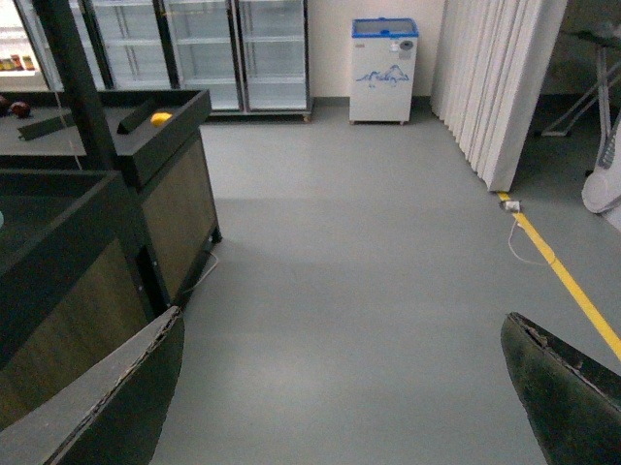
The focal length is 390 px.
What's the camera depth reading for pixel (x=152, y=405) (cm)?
About 8.3 centimeters.

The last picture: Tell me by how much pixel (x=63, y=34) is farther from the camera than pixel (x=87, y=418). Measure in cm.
About 72.9 centimeters.

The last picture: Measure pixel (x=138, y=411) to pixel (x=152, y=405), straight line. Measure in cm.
About 0.5 centimeters.

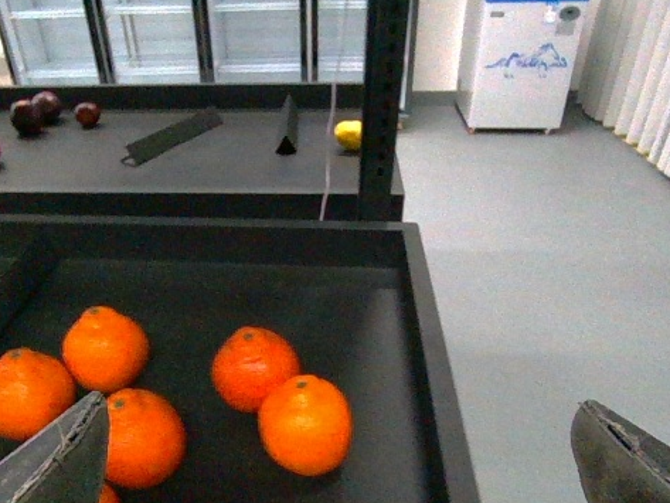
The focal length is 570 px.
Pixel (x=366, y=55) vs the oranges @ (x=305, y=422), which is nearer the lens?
The oranges @ (x=305, y=422).

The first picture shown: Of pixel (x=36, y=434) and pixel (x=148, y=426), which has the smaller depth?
Pixel (x=36, y=434).

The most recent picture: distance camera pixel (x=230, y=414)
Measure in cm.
About 63.1 centimeters.

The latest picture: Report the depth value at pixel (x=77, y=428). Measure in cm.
About 8.2 centimeters.

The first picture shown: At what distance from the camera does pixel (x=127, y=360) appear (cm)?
About 7.7 centimeters.

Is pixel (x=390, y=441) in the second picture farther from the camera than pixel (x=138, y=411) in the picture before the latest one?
Yes.

